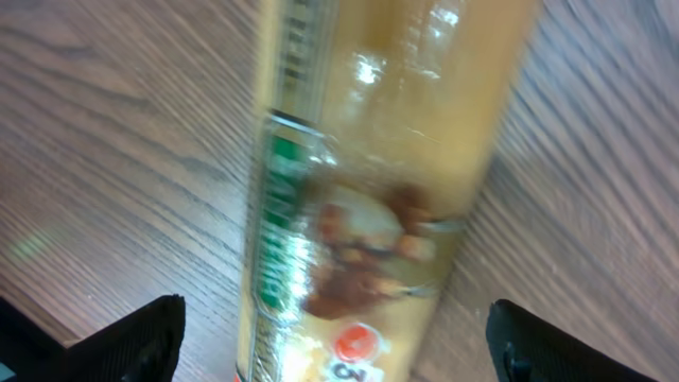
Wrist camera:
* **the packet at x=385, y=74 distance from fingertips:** 7.0 centimeters
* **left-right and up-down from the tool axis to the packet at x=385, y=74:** 1.4 centimeters right, 6.0 centimeters up
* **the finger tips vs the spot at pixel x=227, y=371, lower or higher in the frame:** higher
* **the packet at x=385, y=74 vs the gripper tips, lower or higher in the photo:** higher
